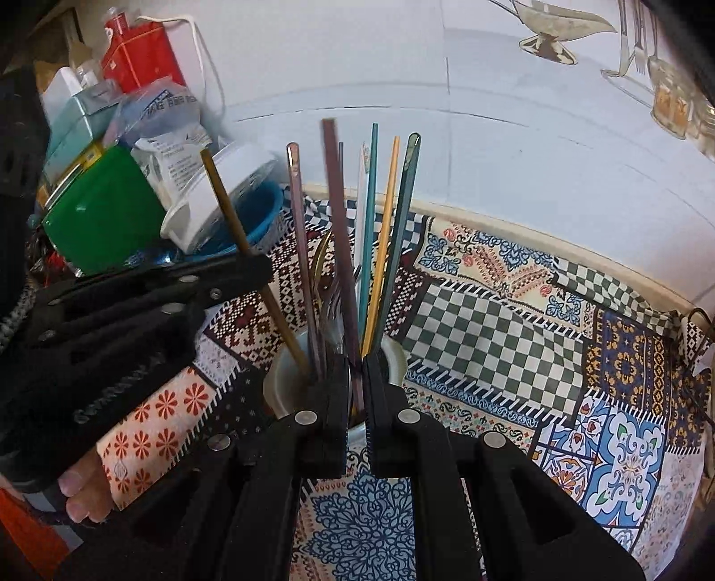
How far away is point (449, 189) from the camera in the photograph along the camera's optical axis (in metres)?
0.305

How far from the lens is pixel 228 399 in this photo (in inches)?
10.71

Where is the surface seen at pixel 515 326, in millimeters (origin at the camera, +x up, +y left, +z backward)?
(-33, -173, -250)

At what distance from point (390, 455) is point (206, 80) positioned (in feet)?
1.683

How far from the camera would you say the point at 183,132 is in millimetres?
282

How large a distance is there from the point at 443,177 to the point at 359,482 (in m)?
0.336

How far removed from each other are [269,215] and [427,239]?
0.710 feet

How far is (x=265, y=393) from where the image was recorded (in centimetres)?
17.8

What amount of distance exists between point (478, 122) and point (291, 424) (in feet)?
0.975

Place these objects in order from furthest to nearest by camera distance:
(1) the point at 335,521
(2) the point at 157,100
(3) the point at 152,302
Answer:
1. (2) the point at 157,100
2. (1) the point at 335,521
3. (3) the point at 152,302

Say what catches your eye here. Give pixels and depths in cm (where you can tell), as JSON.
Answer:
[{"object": "white cup", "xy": [397, 357], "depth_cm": 17.6}, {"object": "purple chopstick", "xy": [339, 233]}]

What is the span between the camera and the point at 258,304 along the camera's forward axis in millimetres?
344

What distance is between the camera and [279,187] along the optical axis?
40.3 cm

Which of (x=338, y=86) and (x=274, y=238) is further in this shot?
(x=274, y=238)

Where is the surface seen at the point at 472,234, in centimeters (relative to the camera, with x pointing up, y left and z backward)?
(7.3, -14.8, -30.3)

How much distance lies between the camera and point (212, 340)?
0.323 m

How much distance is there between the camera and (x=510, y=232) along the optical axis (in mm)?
287

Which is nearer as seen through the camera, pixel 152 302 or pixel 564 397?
pixel 152 302
